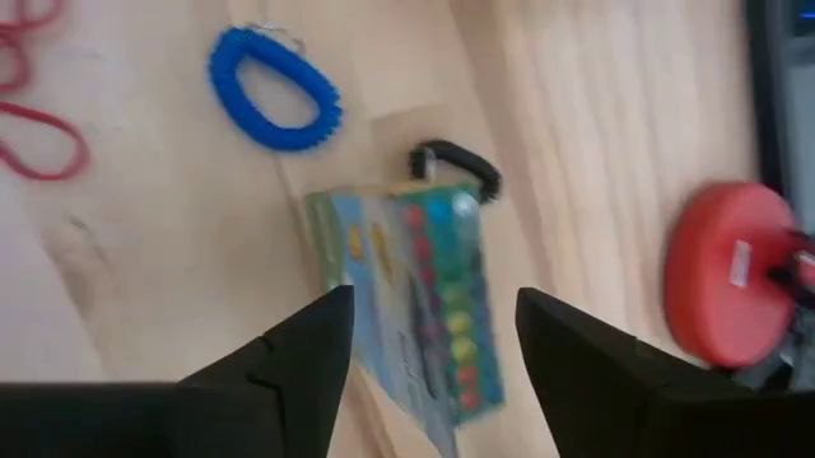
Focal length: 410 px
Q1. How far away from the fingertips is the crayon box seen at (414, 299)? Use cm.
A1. 0.9 cm

